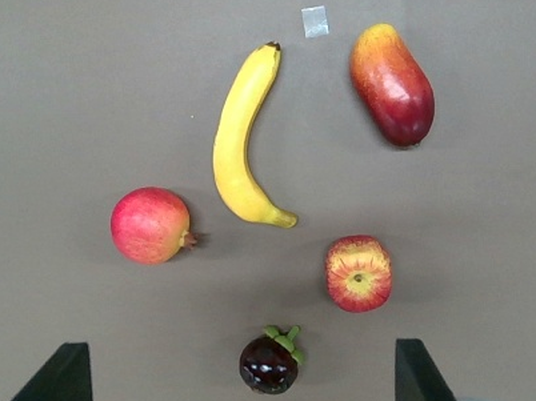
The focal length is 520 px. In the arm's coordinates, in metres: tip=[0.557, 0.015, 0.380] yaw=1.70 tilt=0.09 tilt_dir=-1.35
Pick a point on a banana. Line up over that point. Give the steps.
Banana: pixel (240, 191)
Spot straight below the gripper: (300, 181)
Offset right in the picture ~ -0.058 m
Offset up in the picture ~ -0.006 m
Picture right, in the arm's axes = (cos(yaw), sin(yaw)) = (cos(1.70), sin(1.70)) = (-0.129, 0.992)
Picture up, in the arm's axes = (-sin(yaw), cos(yaw)) = (-0.992, -0.129)
Move = offset right * picture right + offset up * picture up = -0.058 * (-0.129, 0.992) + (-0.006) * (-0.992, -0.129) = (0.013, -0.057) m
New position = tip + move = (0.557, 0.015) + (0.013, -0.057) = (0.570, -0.042) m
Distance to move = sqrt(0.013**2 + (-0.057)**2) = 0.058 m
Lined up before moving (within 0.02 m)? 0.058 >= 0.02, so no
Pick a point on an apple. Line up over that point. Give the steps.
Apple: pixel (359, 275)
Spot straight below the gripper: (300, 181)
Offset right in the picture ~ 0.057 m
Offset up in the picture ~ -0.080 m
Picture right, in the arm's axes = (cos(yaw), sin(yaw)) = (cos(1.70), sin(1.70)) = (-0.129, 0.992)
Picture up, in the arm's axes = (-sin(yaw), cos(yaw)) = (-0.992, -0.129)
Move = offset right * picture right + offset up * picture up = 0.057 * (-0.129, 0.992) + (-0.080) * (-0.992, -0.129) = (0.072, 0.067) m
New position = tip + move = (0.557, 0.015) + (0.072, 0.067) = (0.629, 0.082) m
Distance to move = sqrt(0.072**2 + 0.067**2) = 0.098 m
Lined up before moving (within 0.02 m)? 0.098 >= 0.02, so no
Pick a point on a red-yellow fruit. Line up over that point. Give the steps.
Red-yellow fruit: pixel (388, 79)
Spot straight below the gripper: (300, 181)
Offset right in the picture ~ 0.085 m
Offset up in the picture ~ 0.103 m
Picture right, in the arm's axes = (cos(yaw), sin(yaw)) = (cos(1.70), sin(1.70)) = (-0.129, 0.992)
Picture up, in the arm's axes = (-sin(yaw), cos(yaw)) = (-0.992, -0.129)
Move = offset right * picture right + offset up * picture up = 0.085 * (-0.129, 0.992) + 0.103 * (-0.992, -0.129) = (-0.113, 0.071) m
New position = tip + move = (0.557, 0.015) + (-0.113, 0.071) = (0.444, 0.086) m
Distance to move = sqrt((-0.113)**2 + 0.071**2) = 0.133 m
Lined up before moving (within 0.02 m)? 0.133 >= 0.02, so no
